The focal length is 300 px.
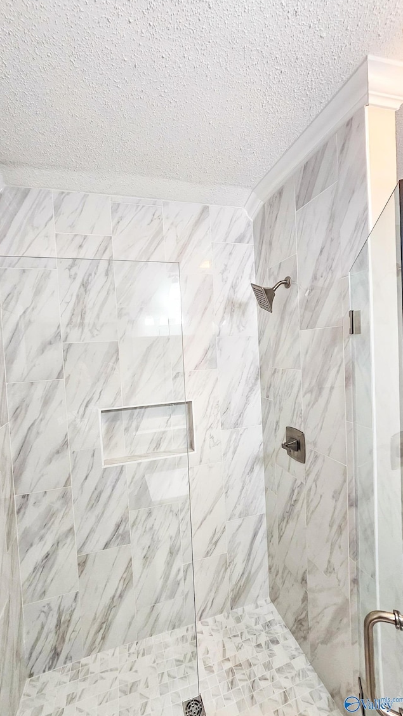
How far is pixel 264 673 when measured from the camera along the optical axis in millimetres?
1344

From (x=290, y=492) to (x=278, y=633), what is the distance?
29.7 inches

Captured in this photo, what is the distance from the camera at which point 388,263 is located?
720 millimetres

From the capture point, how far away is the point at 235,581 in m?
1.72

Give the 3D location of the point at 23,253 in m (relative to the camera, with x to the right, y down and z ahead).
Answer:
(-0.83, -0.48, 1.39)

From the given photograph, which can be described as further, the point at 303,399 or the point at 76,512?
the point at 303,399

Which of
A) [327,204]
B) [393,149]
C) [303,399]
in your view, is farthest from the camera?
[303,399]

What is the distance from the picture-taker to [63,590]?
43.0 inches

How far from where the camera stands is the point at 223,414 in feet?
5.58

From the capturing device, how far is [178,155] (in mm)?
1244

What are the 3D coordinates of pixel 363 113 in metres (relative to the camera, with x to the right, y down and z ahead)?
(0.51, -0.77, 0.94)

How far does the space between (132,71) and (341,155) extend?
72cm

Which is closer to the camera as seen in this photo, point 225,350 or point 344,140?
point 344,140

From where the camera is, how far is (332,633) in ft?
4.00

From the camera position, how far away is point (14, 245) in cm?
139

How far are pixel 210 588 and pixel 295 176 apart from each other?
2141mm

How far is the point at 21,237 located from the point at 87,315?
2.23 ft

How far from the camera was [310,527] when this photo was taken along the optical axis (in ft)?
4.40

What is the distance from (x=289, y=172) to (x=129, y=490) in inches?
58.8

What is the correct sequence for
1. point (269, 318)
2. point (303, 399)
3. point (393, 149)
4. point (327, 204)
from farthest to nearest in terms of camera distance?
point (269, 318) → point (303, 399) → point (327, 204) → point (393, 149)

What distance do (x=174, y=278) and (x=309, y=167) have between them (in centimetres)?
72

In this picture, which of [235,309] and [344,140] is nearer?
[344,140]

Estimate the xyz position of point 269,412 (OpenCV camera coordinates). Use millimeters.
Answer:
(378, 302, 1679)
